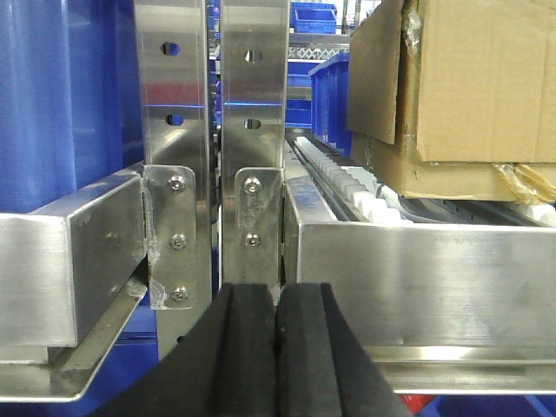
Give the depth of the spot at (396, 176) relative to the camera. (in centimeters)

39.0

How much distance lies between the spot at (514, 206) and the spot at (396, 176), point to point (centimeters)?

12.2

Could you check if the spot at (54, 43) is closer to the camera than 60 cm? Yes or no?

yes

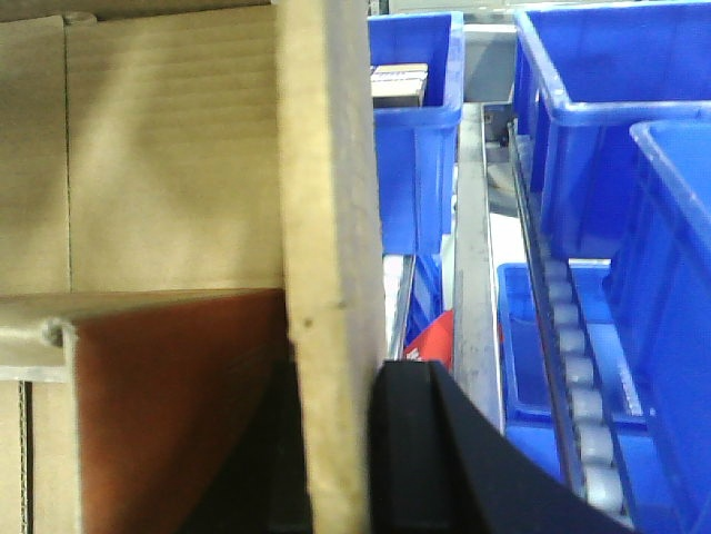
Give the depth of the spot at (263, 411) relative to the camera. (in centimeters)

9.2

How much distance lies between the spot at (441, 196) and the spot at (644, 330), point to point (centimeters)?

23.1

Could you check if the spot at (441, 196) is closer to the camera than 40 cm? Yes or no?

no

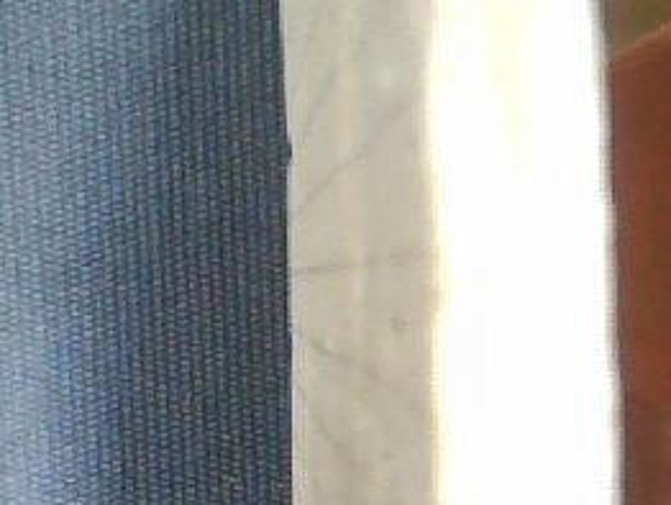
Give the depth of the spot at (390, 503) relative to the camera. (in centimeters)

8.5

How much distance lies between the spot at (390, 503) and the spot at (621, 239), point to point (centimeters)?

12.6

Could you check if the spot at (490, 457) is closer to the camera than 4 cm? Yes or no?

no

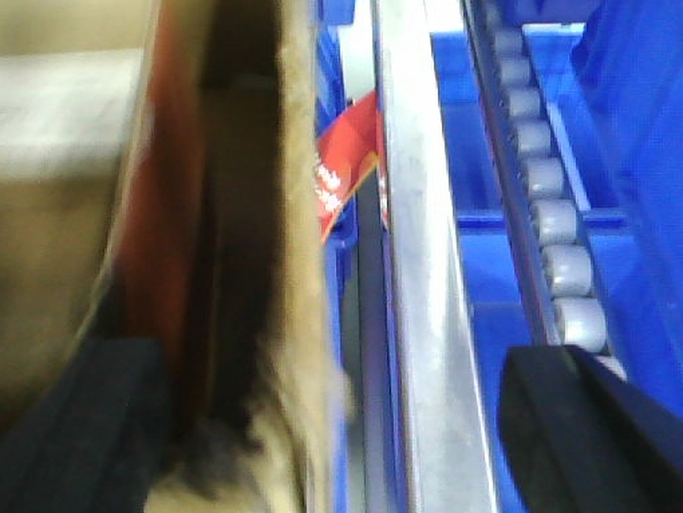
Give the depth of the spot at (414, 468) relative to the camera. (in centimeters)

28.9

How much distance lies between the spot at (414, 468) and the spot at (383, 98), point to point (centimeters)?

23.3

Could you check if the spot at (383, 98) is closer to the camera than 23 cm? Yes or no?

no

